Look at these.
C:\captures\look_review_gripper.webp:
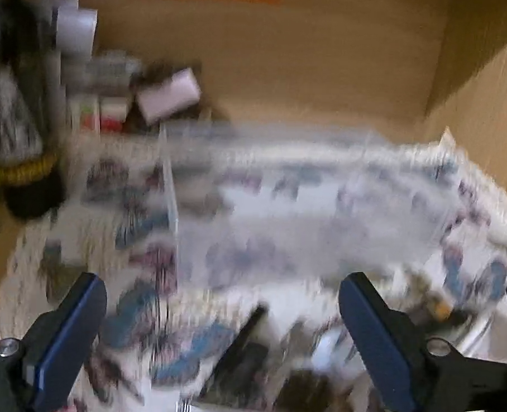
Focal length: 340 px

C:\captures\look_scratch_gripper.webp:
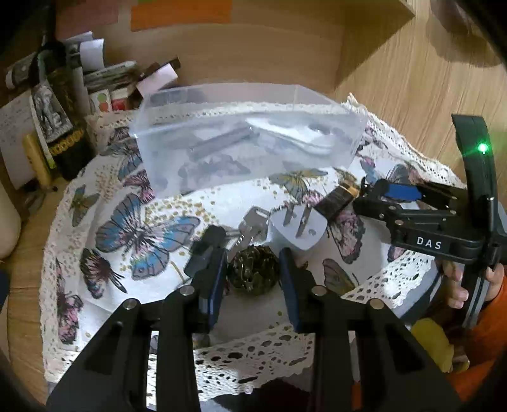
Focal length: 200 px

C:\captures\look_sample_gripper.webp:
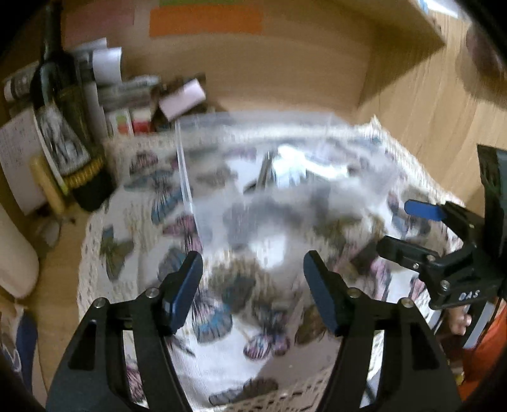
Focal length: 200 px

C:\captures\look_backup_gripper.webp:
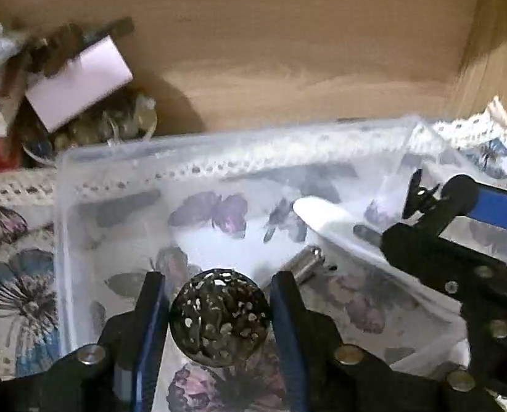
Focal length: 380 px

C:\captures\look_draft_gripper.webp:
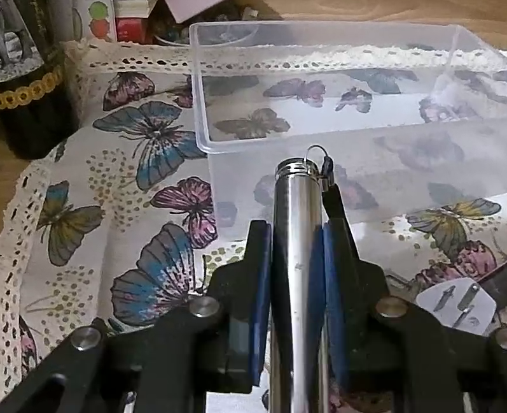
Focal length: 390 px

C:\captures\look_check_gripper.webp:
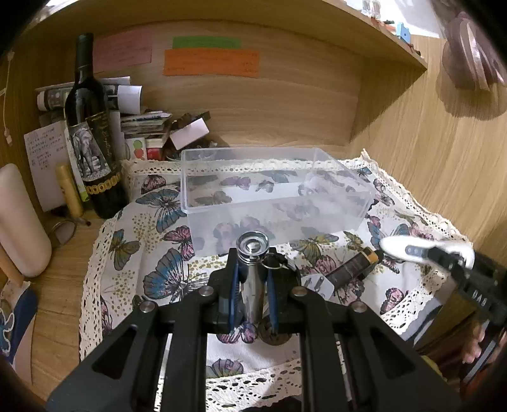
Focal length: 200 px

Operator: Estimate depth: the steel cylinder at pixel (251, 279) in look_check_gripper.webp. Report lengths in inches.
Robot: 4.0 in.
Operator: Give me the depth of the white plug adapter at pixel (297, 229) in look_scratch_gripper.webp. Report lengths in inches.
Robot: 5.1 in.
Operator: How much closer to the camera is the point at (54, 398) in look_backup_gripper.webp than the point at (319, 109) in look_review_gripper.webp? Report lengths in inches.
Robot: 18.2 in.
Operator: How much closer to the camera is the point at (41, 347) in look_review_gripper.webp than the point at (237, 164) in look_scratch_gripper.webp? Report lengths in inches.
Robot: 4.5 in.
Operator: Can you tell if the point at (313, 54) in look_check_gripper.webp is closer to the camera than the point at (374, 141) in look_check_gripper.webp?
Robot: Yes.
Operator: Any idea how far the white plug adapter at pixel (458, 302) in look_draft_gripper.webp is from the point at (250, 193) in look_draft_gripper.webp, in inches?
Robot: 4.6 in.
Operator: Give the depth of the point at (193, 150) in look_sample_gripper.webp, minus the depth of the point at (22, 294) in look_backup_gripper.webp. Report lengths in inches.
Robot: 3.9 in.
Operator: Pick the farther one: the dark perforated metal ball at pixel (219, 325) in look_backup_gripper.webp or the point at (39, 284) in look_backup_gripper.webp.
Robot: The point at (39, 284) in look_backup_gripper.webp.
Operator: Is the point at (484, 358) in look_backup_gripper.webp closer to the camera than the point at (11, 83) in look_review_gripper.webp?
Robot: Yes.
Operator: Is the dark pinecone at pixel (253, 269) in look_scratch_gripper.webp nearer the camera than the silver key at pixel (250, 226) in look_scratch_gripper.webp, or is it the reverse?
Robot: The dark pinecone.
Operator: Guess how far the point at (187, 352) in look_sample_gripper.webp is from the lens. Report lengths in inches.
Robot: 4.4 in.
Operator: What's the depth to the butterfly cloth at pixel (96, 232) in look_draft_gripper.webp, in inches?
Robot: 8.9 in.
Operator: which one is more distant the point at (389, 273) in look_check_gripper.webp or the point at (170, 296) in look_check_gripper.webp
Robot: The point at (389, 273) in look_check_gripper.webp.
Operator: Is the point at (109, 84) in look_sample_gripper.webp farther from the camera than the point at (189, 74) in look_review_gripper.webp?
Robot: No.
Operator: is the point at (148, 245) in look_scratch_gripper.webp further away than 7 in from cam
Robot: No.
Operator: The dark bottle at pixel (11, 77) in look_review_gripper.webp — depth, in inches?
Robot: 8.3 in.
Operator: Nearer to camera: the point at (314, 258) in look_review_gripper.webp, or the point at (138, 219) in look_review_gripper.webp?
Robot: The point at (314, 258) in look_review_gripper.webp.
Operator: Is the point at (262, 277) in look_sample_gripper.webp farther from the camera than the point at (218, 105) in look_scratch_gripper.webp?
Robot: No.
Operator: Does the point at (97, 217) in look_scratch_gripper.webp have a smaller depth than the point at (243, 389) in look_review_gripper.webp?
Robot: Yes.
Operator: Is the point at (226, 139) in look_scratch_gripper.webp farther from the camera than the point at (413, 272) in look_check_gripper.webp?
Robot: No.
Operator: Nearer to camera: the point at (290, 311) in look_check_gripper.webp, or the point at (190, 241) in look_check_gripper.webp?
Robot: The point at (290, 311) in look_check_gripper.webp.
